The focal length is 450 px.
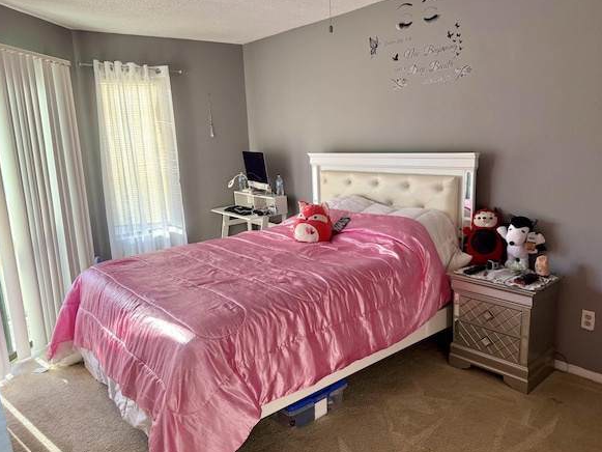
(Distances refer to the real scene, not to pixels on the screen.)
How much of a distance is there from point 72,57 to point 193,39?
1.15 m

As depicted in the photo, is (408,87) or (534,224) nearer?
(534,224)

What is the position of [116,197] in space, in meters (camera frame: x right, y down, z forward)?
(-1.67, -0.26, 4.09)

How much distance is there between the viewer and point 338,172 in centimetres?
379

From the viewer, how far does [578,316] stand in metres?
2.60

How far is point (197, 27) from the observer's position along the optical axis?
156 inches

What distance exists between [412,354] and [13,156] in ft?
9.58

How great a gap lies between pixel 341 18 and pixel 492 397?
9.83 ft

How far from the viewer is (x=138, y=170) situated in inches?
165

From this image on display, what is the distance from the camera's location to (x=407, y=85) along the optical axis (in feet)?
10.8

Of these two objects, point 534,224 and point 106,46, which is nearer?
point 534,224

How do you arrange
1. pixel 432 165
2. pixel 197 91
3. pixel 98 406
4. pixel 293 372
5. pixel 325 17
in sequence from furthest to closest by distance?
pixel 197 91 → pixel 325 17 → pixel 432 165 → pixel 98 406 → pixel 293 372

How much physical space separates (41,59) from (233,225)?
7.76 ft

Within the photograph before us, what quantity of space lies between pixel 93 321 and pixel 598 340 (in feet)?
9.23

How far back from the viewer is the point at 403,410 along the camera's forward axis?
236 cm

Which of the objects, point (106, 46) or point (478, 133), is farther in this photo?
point (106, 46)

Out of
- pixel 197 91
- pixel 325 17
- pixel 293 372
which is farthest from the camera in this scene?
pixel 197 91

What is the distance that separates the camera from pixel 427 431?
2186 millimetres

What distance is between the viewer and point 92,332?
244 centimetres

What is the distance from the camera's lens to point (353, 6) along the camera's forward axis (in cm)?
346

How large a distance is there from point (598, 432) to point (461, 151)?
1.76 m

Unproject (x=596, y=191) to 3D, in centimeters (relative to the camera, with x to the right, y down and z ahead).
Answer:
(161, -19, 244)

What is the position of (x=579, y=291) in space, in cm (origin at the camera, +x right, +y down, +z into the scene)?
(161, 38, 258)
